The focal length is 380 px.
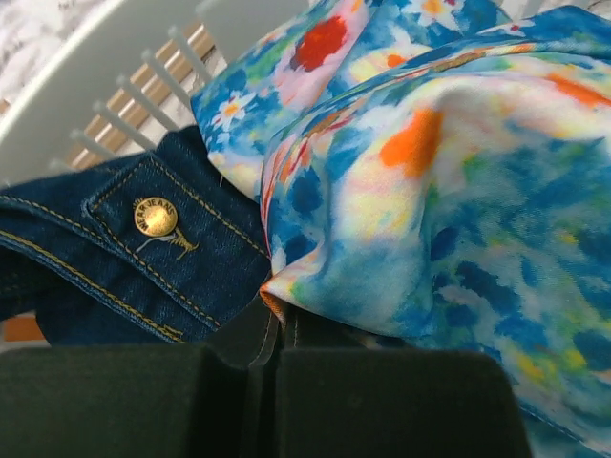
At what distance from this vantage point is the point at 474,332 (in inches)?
4.06

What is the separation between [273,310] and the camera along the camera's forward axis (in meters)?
0.10

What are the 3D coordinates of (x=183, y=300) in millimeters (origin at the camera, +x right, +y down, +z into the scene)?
(-47, 25, 142)

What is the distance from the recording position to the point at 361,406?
3.0cm

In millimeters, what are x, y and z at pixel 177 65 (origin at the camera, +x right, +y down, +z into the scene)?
(-129, -166, 365)

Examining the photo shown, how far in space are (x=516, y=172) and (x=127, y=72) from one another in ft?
0.75

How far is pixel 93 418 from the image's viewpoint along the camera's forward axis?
0.03 m

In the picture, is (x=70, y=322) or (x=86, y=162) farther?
(x=86, y=162)

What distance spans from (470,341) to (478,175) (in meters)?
0.05

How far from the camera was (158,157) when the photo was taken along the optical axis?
0.15 meters

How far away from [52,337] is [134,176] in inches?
4.51

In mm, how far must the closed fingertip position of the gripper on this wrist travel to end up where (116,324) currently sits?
107

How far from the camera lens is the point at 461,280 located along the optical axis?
0.334ft

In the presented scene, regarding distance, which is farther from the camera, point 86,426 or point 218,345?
point 218,345

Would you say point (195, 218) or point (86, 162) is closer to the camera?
point (195, 218)

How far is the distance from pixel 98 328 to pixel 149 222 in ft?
0.30

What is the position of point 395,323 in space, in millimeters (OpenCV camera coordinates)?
(21, 22, 91)

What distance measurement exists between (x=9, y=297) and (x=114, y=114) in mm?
125

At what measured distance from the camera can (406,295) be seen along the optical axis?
0.09 meters

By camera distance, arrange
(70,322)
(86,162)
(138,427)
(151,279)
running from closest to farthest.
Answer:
(138,427) < (151,279) < (70,322) < (86,162)

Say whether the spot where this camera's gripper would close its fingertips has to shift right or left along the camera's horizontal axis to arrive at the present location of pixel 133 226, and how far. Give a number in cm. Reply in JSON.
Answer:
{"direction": "left", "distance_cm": 6.1}

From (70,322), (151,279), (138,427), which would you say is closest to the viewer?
(138,427)

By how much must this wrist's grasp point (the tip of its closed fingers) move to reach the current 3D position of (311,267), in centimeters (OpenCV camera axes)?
(0.7, -1.0, -5.6)

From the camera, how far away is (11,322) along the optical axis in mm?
204

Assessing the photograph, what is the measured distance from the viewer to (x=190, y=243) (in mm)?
146

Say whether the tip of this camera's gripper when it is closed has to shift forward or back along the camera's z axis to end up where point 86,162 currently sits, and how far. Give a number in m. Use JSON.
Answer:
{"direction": "forward", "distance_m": 0.088}
